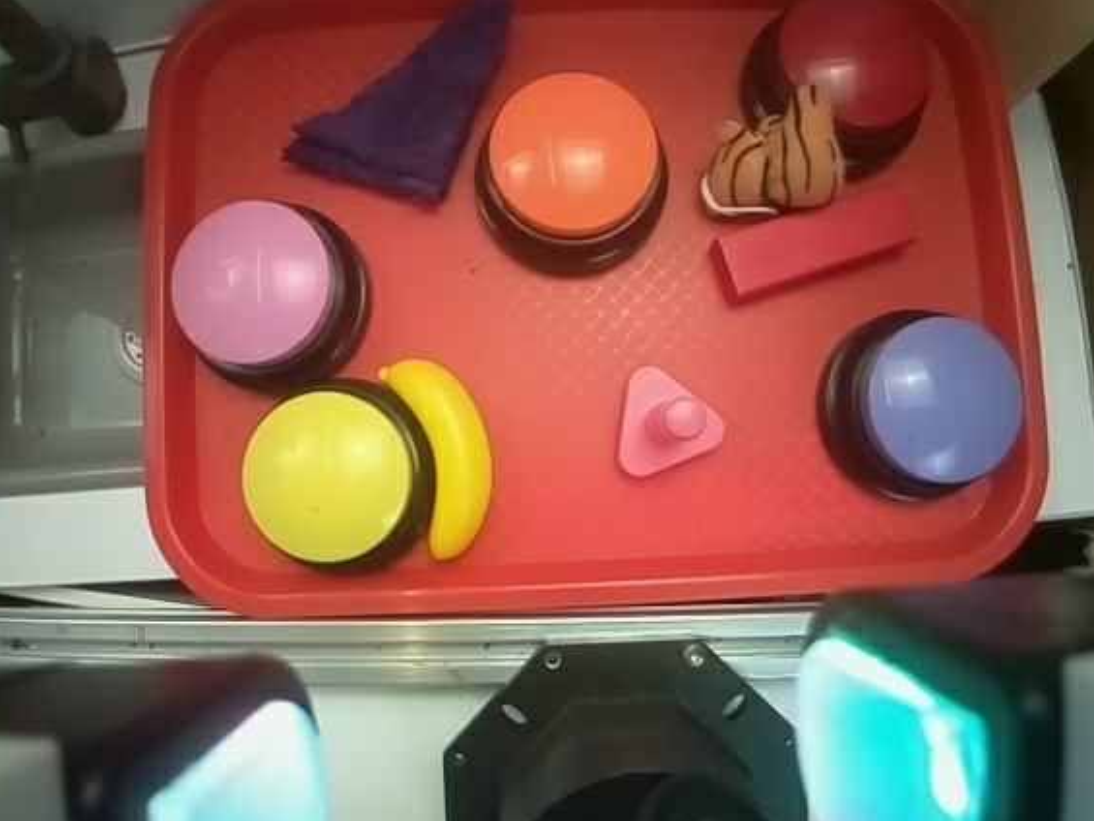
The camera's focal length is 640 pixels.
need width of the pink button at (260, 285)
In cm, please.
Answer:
Approx. 7.4 centimeters.
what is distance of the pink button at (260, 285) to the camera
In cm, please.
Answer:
Approx. 26.0 centimeters.
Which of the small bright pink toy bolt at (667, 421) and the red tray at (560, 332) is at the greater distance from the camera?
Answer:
The red tray.
